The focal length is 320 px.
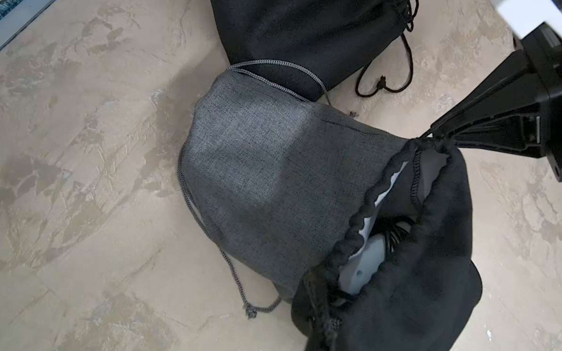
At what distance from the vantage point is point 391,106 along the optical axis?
1.234 ft

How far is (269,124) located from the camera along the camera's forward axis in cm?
29.8

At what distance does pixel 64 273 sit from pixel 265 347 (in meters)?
0.197

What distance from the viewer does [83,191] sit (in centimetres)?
34.4

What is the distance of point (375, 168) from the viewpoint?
25.7 cm

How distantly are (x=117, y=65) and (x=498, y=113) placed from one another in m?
0.368

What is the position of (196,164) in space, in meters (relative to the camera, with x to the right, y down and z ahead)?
(-0.070, -0.010, 0.293)

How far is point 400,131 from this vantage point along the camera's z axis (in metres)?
0.371

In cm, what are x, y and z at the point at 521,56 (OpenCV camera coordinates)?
(16.8, -7.8, 19.6)

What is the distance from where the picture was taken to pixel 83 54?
14.50 inches

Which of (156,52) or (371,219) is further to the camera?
(156,52)

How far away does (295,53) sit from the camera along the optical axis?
0.311 metres

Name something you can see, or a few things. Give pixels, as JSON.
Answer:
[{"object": "black pouch", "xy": [408, 286]}]

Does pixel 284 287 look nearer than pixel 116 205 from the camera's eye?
Yes

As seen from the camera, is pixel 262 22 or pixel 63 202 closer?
pixel 262 22

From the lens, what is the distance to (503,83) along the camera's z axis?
0.200 meters

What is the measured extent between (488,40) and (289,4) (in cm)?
30.5

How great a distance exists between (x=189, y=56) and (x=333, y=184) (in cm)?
21.9
